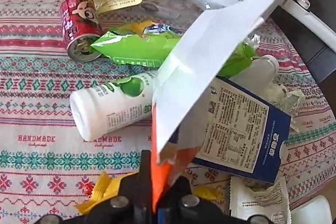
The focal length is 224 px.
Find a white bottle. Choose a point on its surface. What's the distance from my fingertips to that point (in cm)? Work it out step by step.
Where the fingertips would meet: at (154, 159), depth ≈ 13.1 cm
White bottle: at (109, 105), depth ≈ 19.8 cm
Ahead = object depth − fingertip depth = 19.8 − 13.1 = 6.7 cm
Right of the fingertips ≈ -4.0 cm
Down from the fingertips ≈ -3.1 cm
Distance = √(ahead² + right² + down²) = √(6.7² + (-4.0)² + (-3.1)²) = 8.4 cm
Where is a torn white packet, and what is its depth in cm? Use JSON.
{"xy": [261, 199], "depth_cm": 21.8}
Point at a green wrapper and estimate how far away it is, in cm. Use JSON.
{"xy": [135, 47], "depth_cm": 22.0}
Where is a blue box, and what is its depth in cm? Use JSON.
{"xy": [247, 127], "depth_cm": 22.0}
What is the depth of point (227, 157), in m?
0.216
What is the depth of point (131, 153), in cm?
22.7
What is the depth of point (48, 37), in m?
0.272
